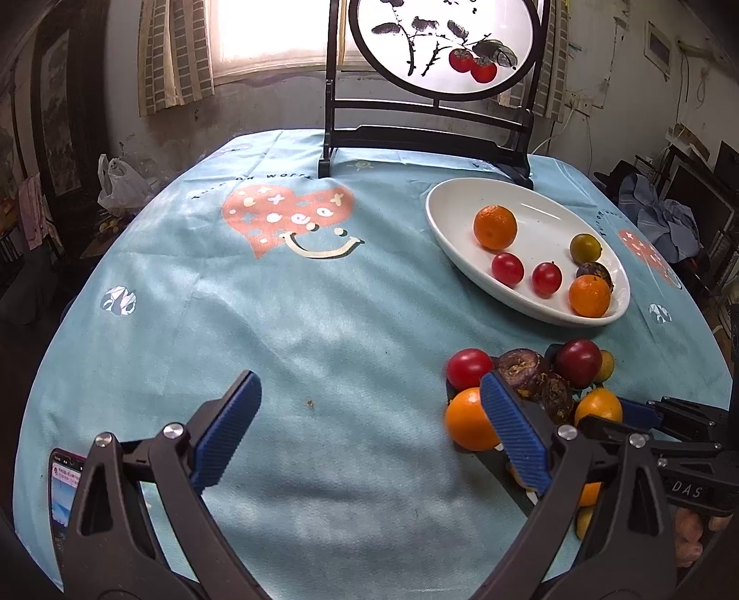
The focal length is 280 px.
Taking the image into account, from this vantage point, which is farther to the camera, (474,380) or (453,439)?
(474,380)

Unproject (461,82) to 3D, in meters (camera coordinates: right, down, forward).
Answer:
(0.146, -0.333, 0.343)

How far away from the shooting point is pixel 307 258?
0.821 ft

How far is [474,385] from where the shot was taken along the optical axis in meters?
0.16

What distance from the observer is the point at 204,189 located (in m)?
0.33

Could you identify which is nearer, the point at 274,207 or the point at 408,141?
the point at 274,207

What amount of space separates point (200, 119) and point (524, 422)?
4.277 feet

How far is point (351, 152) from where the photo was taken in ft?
1.53

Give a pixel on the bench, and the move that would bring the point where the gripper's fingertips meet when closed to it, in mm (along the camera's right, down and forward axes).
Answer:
[324,323], offset (-33, -12, 73)

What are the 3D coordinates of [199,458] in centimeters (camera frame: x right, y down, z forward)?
(-4.8, 4.7, 5.9)

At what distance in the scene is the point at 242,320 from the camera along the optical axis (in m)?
0.20

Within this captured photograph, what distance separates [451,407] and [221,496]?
0.465ft

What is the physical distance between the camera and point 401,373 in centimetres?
18.1

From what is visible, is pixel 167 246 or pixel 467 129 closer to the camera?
pixel 167 246

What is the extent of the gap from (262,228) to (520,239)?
29.1 cm

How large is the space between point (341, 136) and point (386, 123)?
0.65 metres

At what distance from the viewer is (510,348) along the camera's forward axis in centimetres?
19.2

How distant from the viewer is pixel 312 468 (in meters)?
0.13
